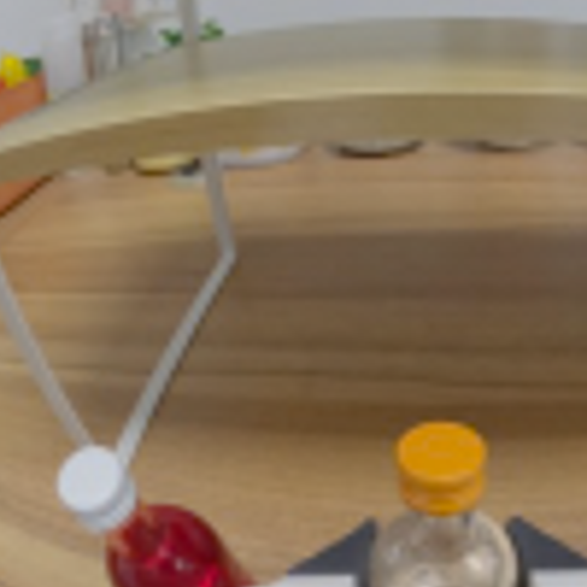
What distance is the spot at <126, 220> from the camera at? The spot at <126, 220> sits about 48.3 cm away.
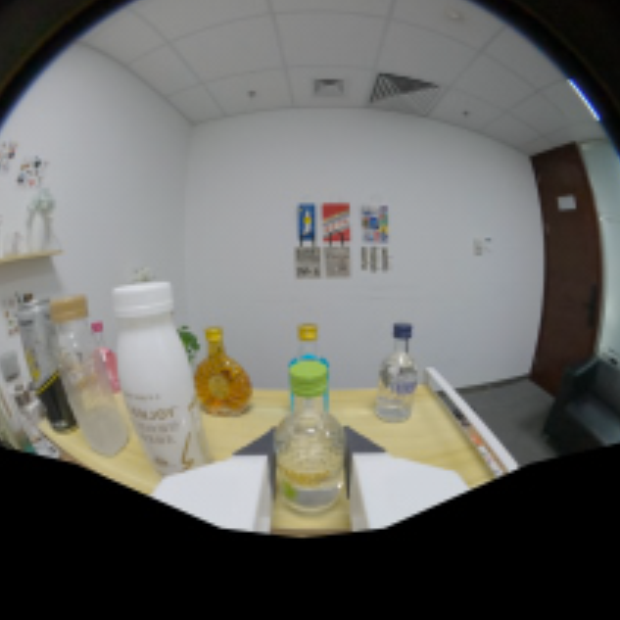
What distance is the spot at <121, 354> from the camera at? The spot at <121, 354> sits about 11.9 cm away.
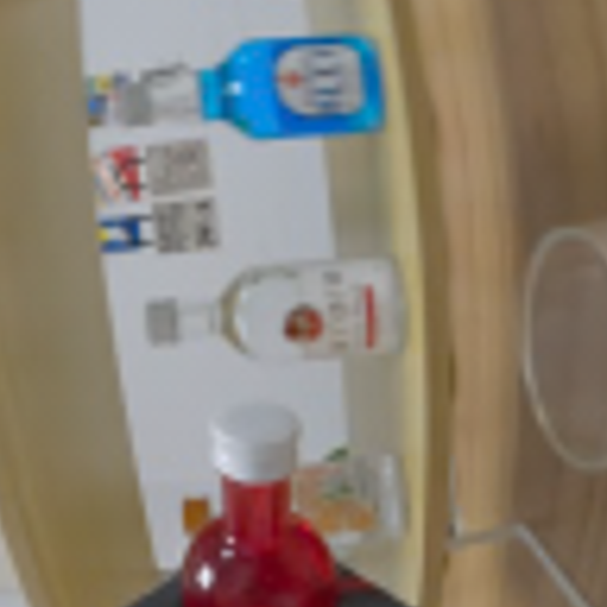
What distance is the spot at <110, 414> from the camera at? The spot at <110, 414> sits about 34.2 cm away.
